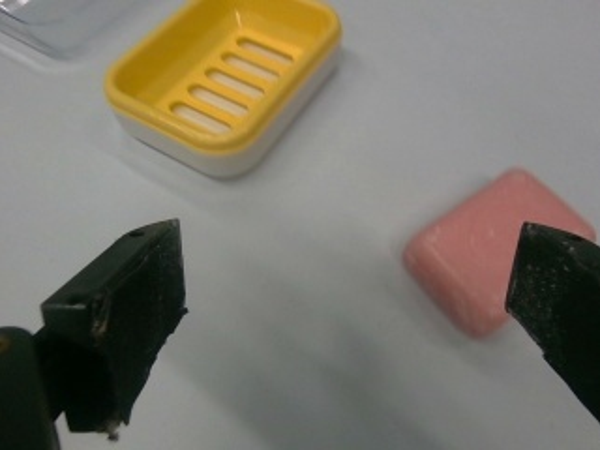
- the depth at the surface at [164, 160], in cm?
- ~23.6 cm
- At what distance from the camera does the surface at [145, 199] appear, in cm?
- ~22.3 cm
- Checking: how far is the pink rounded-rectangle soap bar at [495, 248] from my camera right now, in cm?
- ~17.7 cm
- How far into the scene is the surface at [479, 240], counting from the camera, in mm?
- ~179 mm
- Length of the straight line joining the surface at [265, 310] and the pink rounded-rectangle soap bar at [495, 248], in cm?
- ~10.8 cm
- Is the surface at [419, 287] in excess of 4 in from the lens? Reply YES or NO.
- YES
